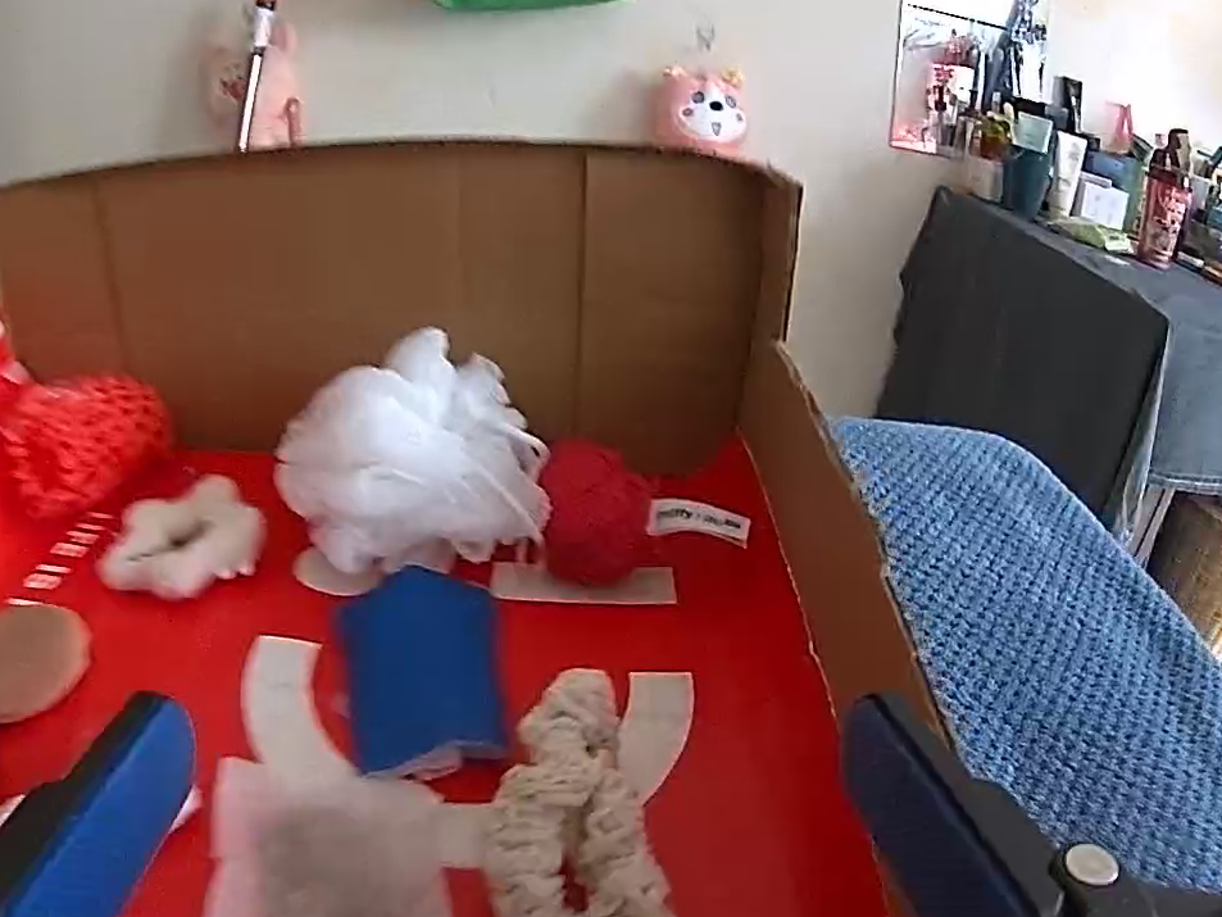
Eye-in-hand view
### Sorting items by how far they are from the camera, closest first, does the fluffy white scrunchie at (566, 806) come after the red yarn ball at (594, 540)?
no

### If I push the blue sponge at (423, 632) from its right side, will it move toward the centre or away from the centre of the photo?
away from the centre

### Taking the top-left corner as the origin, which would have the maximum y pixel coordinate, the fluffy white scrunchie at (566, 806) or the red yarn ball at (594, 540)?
the fluffy white scrunchie

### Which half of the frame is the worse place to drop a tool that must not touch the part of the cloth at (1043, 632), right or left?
right

